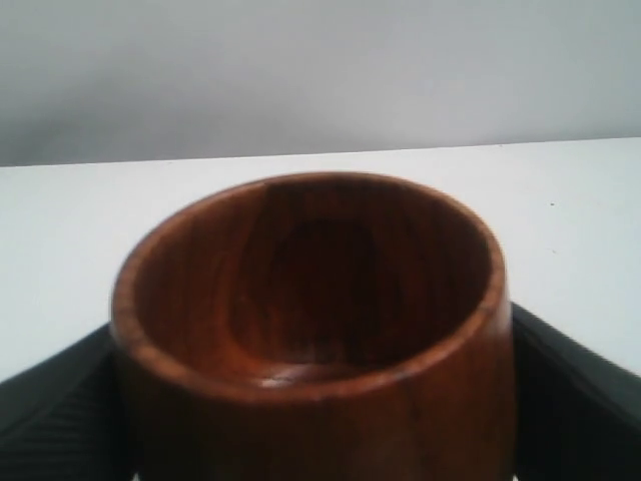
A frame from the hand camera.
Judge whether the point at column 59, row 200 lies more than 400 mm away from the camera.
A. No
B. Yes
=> A
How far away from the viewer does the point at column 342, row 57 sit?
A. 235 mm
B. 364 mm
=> B
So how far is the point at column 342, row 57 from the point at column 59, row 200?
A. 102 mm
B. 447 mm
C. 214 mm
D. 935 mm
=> C
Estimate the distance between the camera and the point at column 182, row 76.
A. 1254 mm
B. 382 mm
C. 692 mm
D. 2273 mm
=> B
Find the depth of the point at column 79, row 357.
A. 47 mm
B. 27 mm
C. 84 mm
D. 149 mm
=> C
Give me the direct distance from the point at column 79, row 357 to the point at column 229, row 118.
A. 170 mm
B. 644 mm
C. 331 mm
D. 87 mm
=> C
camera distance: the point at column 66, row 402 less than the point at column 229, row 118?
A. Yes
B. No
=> A
